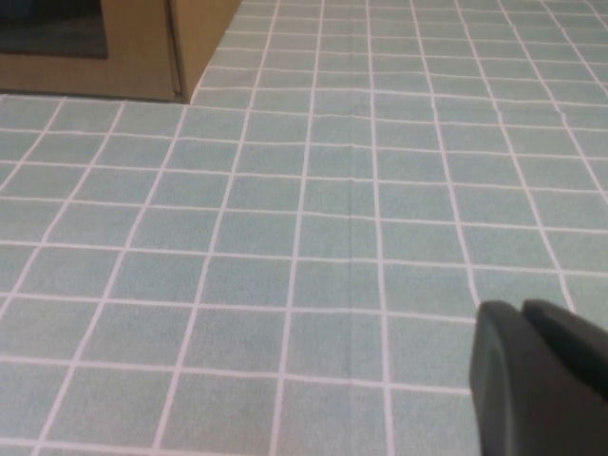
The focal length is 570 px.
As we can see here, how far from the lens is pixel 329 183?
0.376m

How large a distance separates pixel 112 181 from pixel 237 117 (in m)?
0.113

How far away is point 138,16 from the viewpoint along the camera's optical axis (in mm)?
405

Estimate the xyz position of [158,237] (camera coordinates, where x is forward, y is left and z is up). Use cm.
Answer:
(33.4, 8.1, -0.2)

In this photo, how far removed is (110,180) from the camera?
37.6 cm

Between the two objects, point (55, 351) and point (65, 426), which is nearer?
point (65, 426)

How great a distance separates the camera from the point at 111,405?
25.2cm

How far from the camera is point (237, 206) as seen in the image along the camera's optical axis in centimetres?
35.8

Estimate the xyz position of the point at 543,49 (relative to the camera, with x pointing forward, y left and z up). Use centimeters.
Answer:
(53.8, -23.0, 17.2)

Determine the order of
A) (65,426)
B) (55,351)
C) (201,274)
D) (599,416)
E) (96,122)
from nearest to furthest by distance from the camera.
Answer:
(599,416), (65,426), (55,351), (201,274), (96,122)

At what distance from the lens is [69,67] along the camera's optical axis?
1.440 ft

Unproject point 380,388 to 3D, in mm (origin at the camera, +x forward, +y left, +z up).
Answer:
(260, -38, -70)

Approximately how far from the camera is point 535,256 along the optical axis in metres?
0.327

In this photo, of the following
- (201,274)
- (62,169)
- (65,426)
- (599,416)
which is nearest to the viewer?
(599,416)

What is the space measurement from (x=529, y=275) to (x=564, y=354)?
25.0cm

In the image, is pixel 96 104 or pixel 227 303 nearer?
pixel 227 303

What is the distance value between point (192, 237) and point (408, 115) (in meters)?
0.206

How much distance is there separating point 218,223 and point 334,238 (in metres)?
0.070

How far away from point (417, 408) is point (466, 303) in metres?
0.071

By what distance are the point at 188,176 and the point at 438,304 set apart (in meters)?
0.183

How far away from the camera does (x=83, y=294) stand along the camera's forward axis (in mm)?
301

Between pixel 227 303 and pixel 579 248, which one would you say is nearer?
pixel 227 303

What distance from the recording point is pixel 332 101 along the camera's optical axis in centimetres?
45.9
